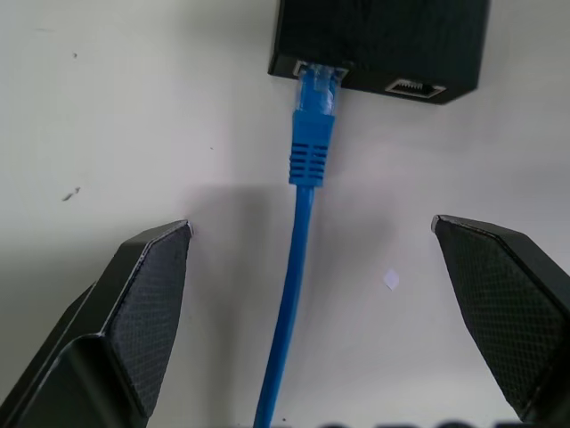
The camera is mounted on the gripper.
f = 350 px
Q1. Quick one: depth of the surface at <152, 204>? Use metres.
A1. around 0.104 metres

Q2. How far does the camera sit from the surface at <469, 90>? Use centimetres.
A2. around 9.6 centimetres

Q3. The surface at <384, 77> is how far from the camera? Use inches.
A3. around 3.7 inches

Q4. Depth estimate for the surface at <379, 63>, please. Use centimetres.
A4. around 8.9 centimetres

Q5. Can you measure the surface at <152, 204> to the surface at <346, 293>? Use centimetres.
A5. around 6.7 centimetres

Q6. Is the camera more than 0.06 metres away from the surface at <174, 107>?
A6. yes

